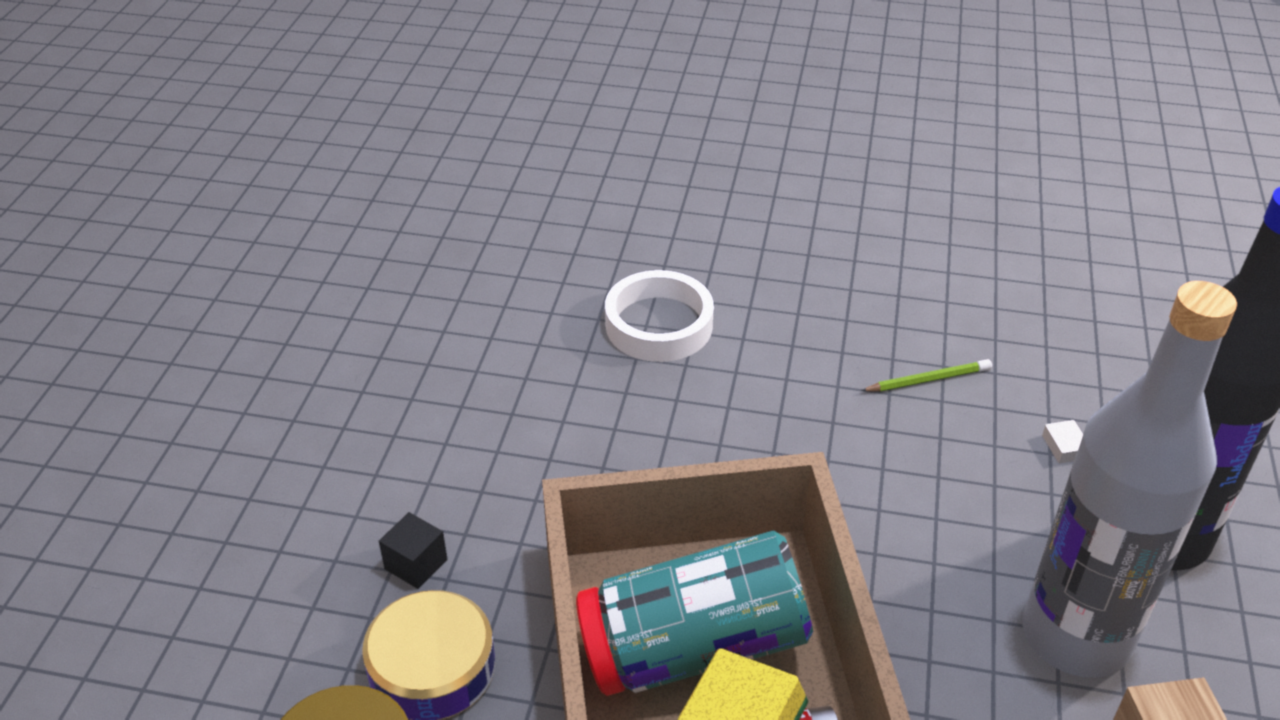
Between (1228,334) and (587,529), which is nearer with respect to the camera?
(1228,334)

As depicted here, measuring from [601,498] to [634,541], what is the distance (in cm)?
5.6

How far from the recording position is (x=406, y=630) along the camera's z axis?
0.861m

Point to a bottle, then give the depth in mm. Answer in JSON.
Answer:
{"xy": [1130, 498], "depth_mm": 758}

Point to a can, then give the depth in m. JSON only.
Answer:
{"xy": [430, 654], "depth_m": 0.847}

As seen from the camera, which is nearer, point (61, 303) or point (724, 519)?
point (724, 519)

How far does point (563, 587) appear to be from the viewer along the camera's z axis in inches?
32.95

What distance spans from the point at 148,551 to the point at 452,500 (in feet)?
0.732

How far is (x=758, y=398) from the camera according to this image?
107.1 centimetres

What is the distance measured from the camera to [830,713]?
803mm

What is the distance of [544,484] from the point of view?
902mm

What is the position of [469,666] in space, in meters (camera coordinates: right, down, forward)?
(-0.110, 0.198, 0.840)

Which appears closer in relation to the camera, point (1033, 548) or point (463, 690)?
point (463, 690)

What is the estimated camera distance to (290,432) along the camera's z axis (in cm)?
104.2

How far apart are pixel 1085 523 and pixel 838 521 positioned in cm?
16.2

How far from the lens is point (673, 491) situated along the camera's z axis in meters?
0.915

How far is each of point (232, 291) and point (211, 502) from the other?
0.830ft

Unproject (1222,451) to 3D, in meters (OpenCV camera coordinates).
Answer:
(0.383, 0.060, 0.856)

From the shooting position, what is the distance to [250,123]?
137.3 centimetres
